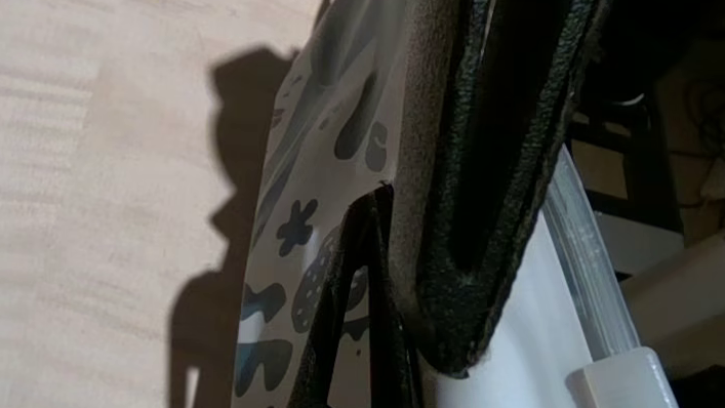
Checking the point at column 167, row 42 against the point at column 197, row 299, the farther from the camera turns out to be the point at column 167, row 42.
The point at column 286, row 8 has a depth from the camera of 11.7 inches.
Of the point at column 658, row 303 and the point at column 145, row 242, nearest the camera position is the point at column 145, row 242.
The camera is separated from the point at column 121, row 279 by 8.4 inches.
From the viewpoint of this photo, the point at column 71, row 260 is 8.2 inches away.
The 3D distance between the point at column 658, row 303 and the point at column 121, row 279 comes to 11.8 inches.
